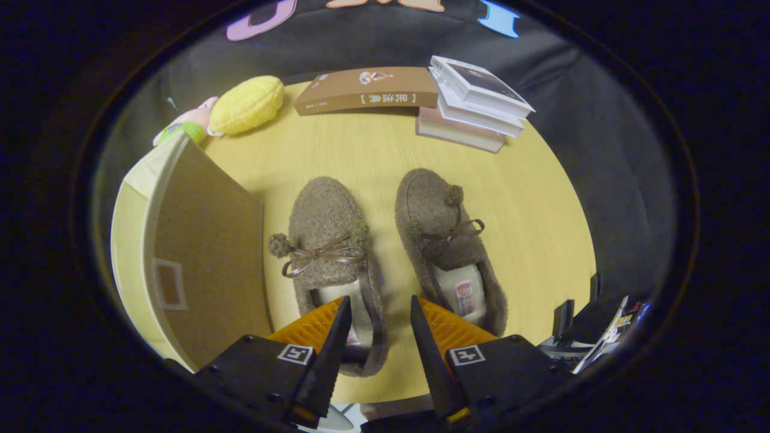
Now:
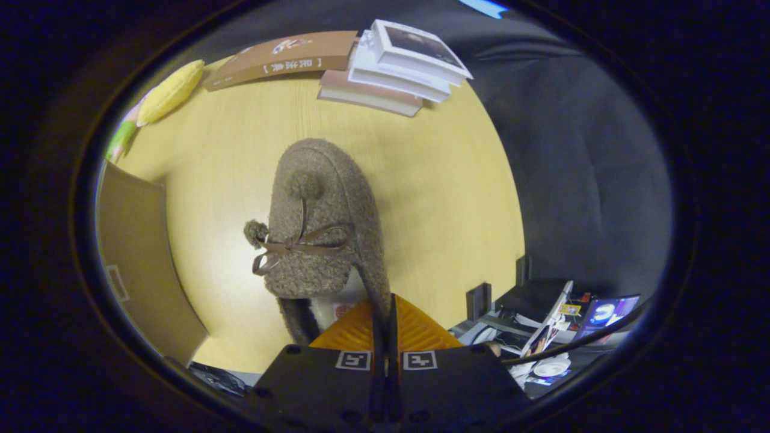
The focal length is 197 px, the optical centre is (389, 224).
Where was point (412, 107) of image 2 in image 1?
[496, 144]
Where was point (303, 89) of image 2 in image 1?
[401, 124]
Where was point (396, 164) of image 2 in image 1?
[494, 194]
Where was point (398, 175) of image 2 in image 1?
[498, 204]
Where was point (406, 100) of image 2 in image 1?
[490, 136]
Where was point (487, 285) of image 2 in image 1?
[571, 301]
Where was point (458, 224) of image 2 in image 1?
[546, 245]
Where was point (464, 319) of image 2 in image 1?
[550, 337]
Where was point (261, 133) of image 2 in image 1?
[372, 161]
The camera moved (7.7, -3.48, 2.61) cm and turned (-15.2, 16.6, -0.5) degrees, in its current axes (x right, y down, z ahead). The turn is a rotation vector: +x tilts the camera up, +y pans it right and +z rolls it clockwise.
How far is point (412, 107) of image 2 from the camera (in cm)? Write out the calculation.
Same point in image 1: (496, 144)
Lens distortion: too large to triangulate
Depth ≈ 26.7 cm
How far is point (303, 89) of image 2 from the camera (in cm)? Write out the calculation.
Same point in image 1: (401, 124)
Lens distortion: too large to triangulate
Depth ≈ 22.8 cm
